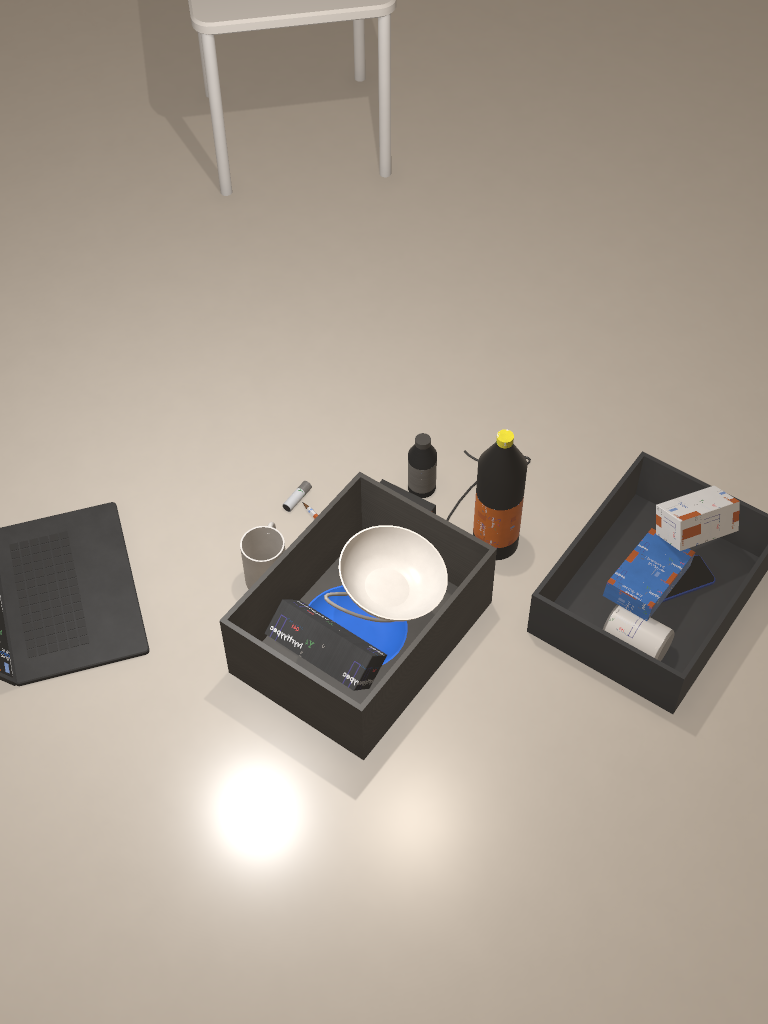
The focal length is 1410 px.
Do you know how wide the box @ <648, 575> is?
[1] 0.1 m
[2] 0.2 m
[1] 0.1 m
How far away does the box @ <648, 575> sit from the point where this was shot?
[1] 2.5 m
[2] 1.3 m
[1] 2.5 m
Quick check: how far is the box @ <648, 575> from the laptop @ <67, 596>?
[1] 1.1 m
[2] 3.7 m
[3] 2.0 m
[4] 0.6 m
[1] 1.1 m
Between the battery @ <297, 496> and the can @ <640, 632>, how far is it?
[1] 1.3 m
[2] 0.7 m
[2] 0.7 m
